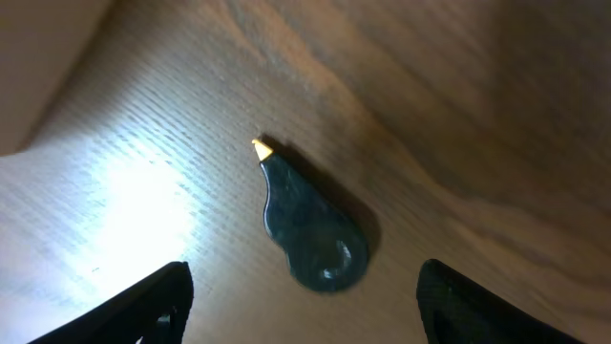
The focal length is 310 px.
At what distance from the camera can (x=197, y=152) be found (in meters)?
0.174

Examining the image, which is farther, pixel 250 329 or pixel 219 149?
pixel 250 329

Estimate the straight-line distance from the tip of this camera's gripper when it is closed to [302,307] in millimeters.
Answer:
114

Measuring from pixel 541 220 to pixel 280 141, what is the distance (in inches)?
6.49

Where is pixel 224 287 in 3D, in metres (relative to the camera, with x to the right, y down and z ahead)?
(-0.049, 0.073, 0.193)

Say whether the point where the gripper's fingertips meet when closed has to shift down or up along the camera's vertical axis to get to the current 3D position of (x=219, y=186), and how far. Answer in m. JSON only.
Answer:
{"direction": "up", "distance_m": 0.026}

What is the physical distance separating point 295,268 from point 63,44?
17.2cm

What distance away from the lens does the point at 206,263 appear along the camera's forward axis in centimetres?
18.9

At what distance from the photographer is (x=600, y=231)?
18.8 centimetres

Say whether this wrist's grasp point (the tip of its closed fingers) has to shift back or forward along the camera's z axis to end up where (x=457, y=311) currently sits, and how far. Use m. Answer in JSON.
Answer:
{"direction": "back", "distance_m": 0.026}

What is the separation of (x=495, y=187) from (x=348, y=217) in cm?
8.9

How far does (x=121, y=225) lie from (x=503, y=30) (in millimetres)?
240

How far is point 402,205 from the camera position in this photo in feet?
0.599

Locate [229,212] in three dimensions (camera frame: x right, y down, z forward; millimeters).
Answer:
(-43, 25, 182)

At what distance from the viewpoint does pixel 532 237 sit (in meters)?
0.188

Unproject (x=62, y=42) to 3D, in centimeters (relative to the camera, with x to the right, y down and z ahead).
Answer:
(-12.5, -6.7, 16.0)

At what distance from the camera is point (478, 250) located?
19.0cm

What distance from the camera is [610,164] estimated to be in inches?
7.05

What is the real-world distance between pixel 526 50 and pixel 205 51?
0.171 metres

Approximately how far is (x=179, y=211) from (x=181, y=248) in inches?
0.94

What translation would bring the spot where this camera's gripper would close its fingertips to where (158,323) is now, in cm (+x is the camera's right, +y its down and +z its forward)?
(-3.7, 0.4, -1.6)

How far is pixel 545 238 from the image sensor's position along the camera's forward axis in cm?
18.9

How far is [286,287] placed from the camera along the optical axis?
193mm

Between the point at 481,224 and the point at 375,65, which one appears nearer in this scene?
the point at 375,65

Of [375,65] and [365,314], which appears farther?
[365,314]
